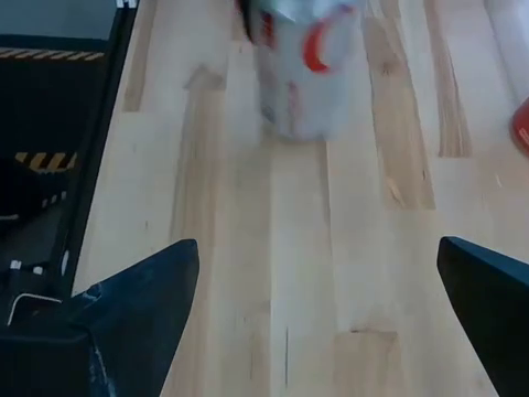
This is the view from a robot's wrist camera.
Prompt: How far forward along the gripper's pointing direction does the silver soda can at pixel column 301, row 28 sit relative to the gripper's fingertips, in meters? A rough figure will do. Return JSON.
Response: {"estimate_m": 0.13}

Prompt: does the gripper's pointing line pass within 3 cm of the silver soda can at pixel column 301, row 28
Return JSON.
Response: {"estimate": false}

